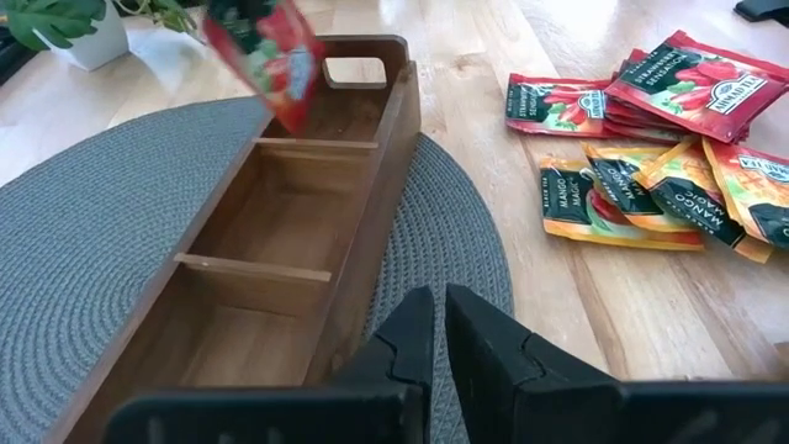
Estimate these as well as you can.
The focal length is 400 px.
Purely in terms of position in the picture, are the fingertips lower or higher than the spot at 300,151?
Lower.
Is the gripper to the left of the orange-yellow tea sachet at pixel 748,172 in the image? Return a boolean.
True
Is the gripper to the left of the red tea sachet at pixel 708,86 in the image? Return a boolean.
True
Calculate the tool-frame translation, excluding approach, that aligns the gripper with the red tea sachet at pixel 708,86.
16.8 cm right, then 5.4 cm up.
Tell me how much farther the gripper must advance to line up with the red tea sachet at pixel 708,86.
14.6 cm.
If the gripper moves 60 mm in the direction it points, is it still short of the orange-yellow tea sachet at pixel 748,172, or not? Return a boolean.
True
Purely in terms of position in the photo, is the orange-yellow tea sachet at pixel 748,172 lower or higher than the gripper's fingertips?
Higher.
